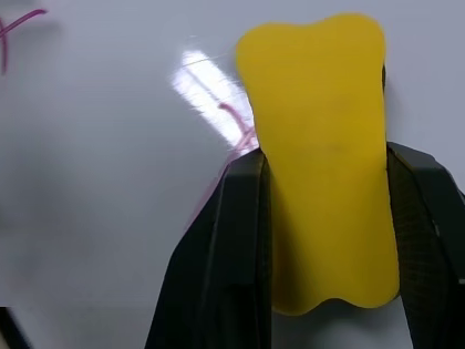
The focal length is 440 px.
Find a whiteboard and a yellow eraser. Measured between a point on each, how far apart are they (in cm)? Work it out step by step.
Whiteboard: at (83, 156), depth ~ 12.0 cm
Yellow eraser: at (312, 77), depth ~ 10.0 cm
Difference across the image ~ 6.5 cm
Depth difference = 12.0 - 10.0 = 2.0 cm
Straight-line distance = sqrt(difference across the image**2 + depth difference**2) = sqrt(6.5**2 + 2.0**2) = 6.8 cm
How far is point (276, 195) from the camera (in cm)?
9.3
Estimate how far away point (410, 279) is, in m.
0.078
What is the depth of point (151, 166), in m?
0.118
